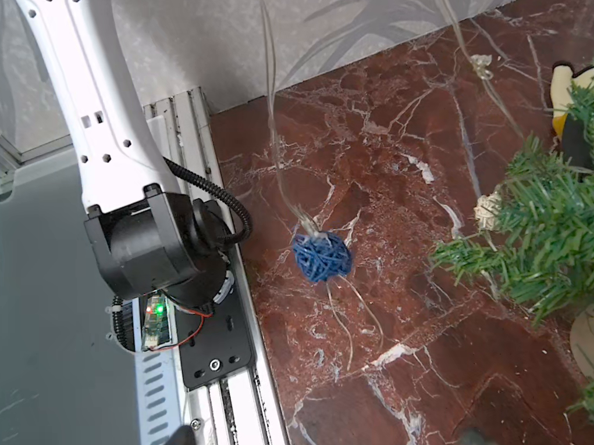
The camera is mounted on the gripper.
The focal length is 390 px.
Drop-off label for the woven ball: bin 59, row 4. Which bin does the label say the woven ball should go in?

The label says it should go in bin 59.

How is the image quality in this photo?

Fairly clear, slightly soft.

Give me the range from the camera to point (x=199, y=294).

About 39.6 centimeters from the camera.

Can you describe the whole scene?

A white and black robot arm is mounted on a metal rail beside a reddish-brown surface with pale veins. A woven ball on a clear cord rests on the surface, and green artificial-looking branches reach in from the right. A pale patterned wall is behind.

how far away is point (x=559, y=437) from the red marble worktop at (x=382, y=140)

~34.2 centimeters

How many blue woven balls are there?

There is one blue woven ball.

